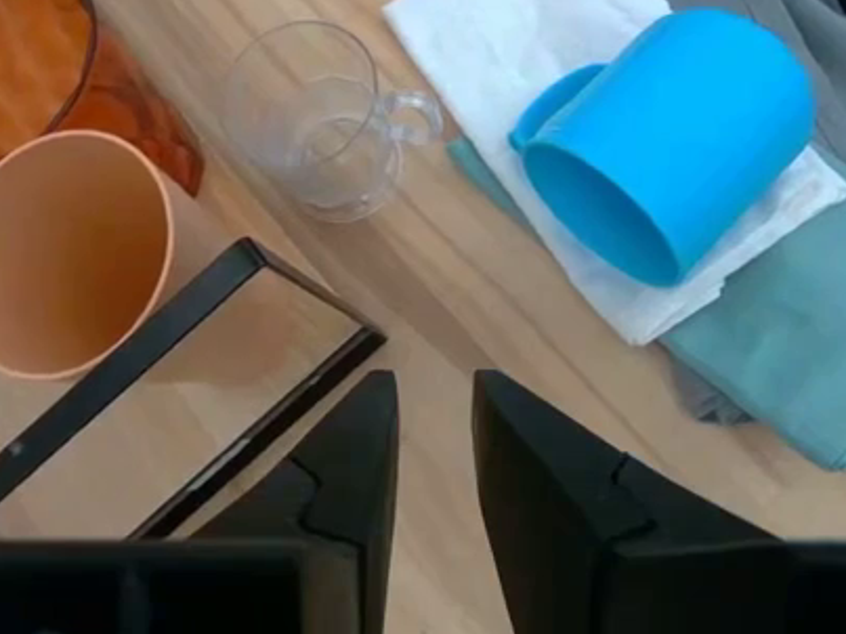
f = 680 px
> What width must the gripper clear to close on the blue mug in inches? Roughly is fine. Answer in JSON.
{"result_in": 4}
> Estimate the camera's range to the blue mug. (Unit: inches) Roughly is fine. Answer in JSON.
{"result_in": 10}
> At what distance from the camera does the plain orange cup seen at (82, 236) appear in inches? Roughly is fine. Answer in JSON.
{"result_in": 10}
> Measure how far the plain orange cup seen at (82, 236) and the blue mug seen at (658, 139) are from each other. (Unit: inches) Roughly is fine. Answer in JSON.
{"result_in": 8}
